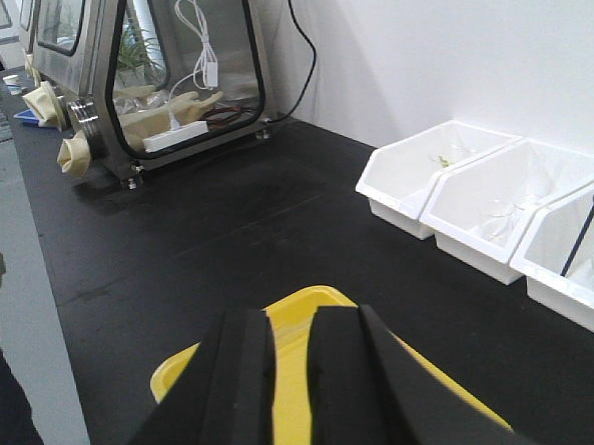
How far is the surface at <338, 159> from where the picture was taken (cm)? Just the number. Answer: 115.6
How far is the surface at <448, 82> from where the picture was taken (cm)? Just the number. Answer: 91.3
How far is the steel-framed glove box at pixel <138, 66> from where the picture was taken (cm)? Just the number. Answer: 117.6
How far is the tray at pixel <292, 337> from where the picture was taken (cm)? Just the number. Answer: 65.6
